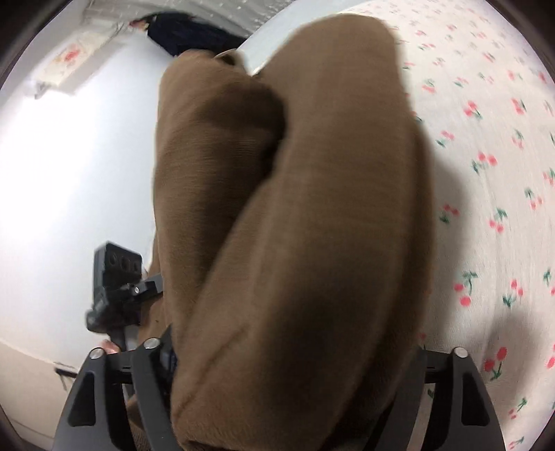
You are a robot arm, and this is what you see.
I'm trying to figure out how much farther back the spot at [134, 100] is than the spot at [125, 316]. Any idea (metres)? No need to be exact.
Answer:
1.00 m
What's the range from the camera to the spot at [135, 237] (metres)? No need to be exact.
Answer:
1.29 m
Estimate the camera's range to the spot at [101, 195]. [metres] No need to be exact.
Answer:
1.11 m
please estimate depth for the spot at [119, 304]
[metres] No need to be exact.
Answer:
0.19 m
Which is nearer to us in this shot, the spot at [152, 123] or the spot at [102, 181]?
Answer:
the spot at [102, 181]
